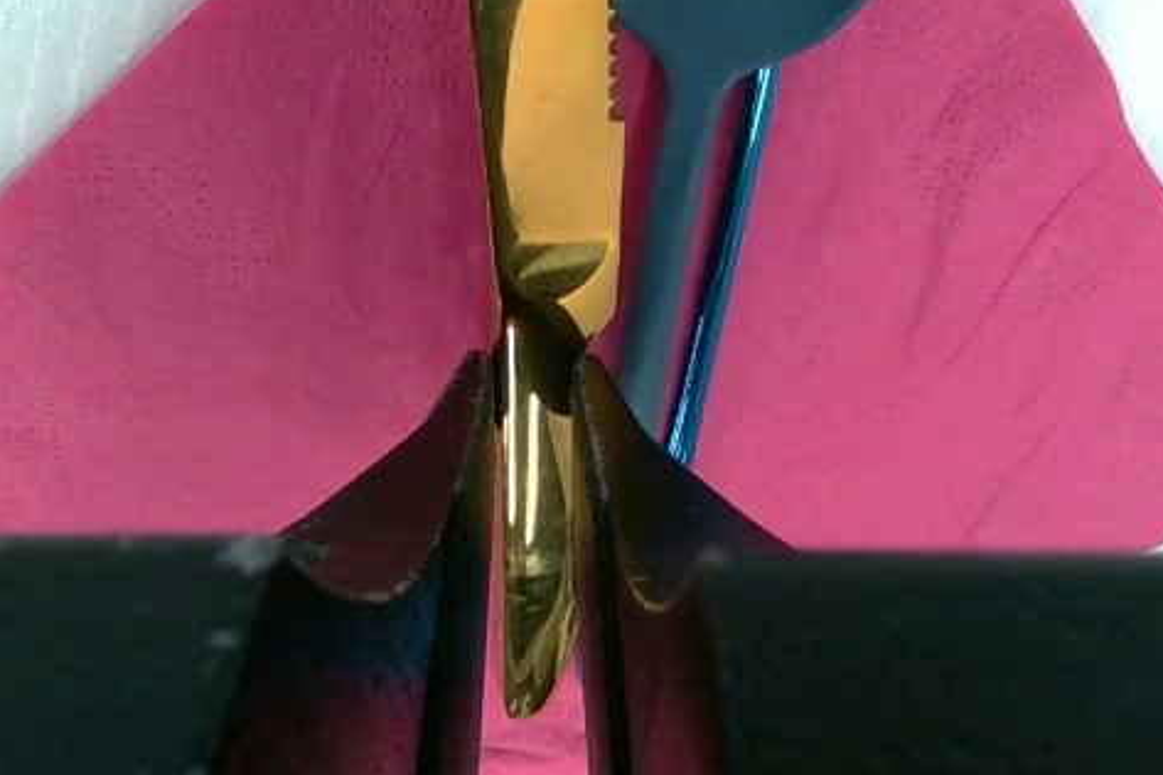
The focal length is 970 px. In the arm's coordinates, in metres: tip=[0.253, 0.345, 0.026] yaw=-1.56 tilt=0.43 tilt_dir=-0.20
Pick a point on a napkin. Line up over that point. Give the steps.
Napkin: at (227, 291)
Where the gripper would land: (531, 380)
Error right in the image ≈ -0.047 m
Error up in the image ≈ 0.012 m
Image right, in the arm's axes = (cos(yaw), sin(yaw)) = (cos(-1.56), sin(-1.56)) = (0.011, -1.000)
Image up, in the arm's axes = (-sin(yaw), cos(yaw)) = (1.000, 0.011)
Move = error right × image right + error up × image up = -0.047 × (0.011, -1.000) + 0.012 × (1.000, 0.011) = (0.011, 0.047) m
Goal = tip + move = (0.253, 0.345) + (0.011, 0.047) = (0.264, 0.392) m
Distance to move = √(0.011² + 0.047²) = 0.048 m
Lined up to begin with (within 0.02 m)? 0.048 ≥ 0.02, so no
